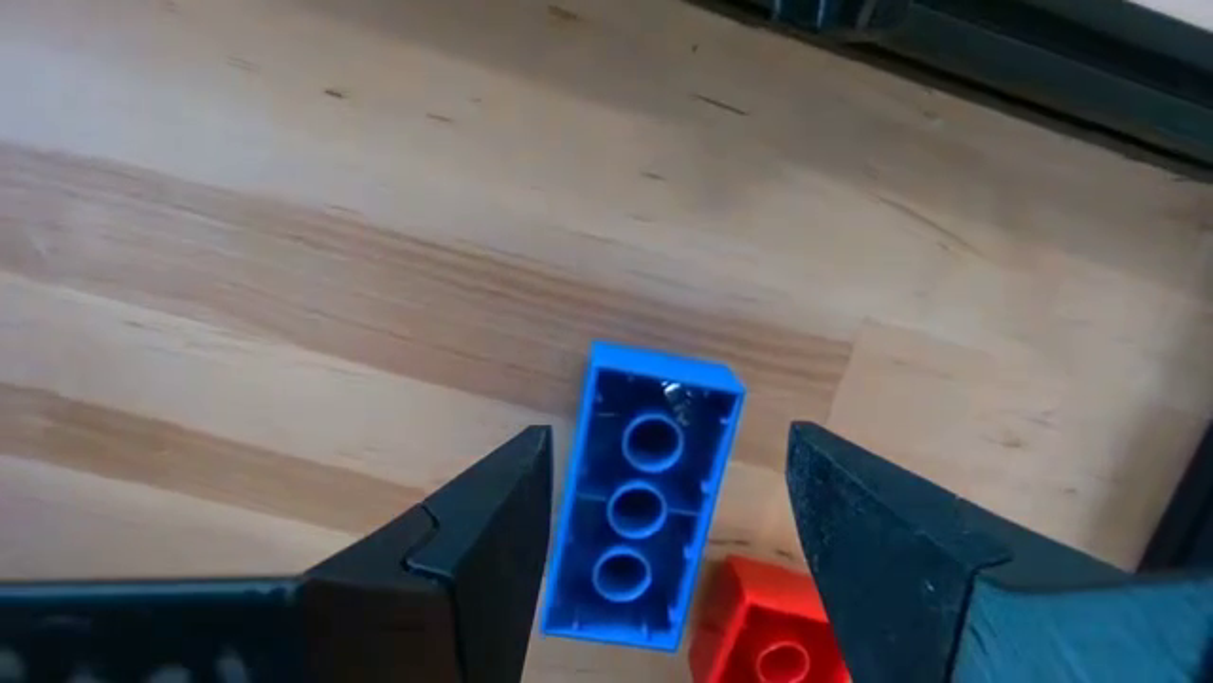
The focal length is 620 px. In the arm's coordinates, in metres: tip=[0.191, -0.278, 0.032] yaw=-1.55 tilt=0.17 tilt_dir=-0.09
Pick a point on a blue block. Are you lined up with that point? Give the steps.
Blue block: at (641, 498)
Going straight down, the gripper lands at: (667, 420)
Error right in the image ~ -0.005 m
Error up in the image ~ -0.018 m
Image right, in the arm's axes = (cos(yaw), sin(yaw)) = (cos(-1.55), sin(-1.55)) = (0.021, -1.000)
Image up, in the arm's axes = (-sin(yaw), cos(yaw)) = (1.000, 0.021)
Move = error right * image right + error up * image up = -0.005 * (0.021, -1.000) + (-0.018) * (1.000, 0.021) = (-0.018, 0.005) m
Goal = tip + move = (0.191, -0.278) + (-0.018, 0.005) = (0.173, -0.273) m
Distance to move = sqrt((-0.018)**2 + 0.005**2) = 0.019 m
Lined up (within 0.02 m)? 0.019 < 0.02, so yes
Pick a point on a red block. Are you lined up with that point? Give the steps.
Red block: at (770, 636)
Going straight down, the gripper lands at: (667, 420)
Error right in the image ~ 0.027 m
Error up in the image ~ -0.059 m
Image right, in the arm's axes = (cos(yaw), sin(yaw)) = (cos(-1.55), sin(-1.55)) = (0.021, -1.000)
Image up, in the arm's axes = (-sin(yaw), cos(yaw)) = (1.000, 0.021)
Move = error right * image right + error up * image up = 0.027 * (0.021, -1.000) + (-0.059) * (1.000, 0.021) = (-0.058, -0.028) m
Goal = tip + move = (0.191, -0.278) + (-0.058, -0.028) = (0.133, -0.306) m
Distance to move = sqrt((-0.058)**2 + (-0.028)**2) = 0.064 m
Lined up (within 0.02 m)? 0.064 >= 0.02, so no
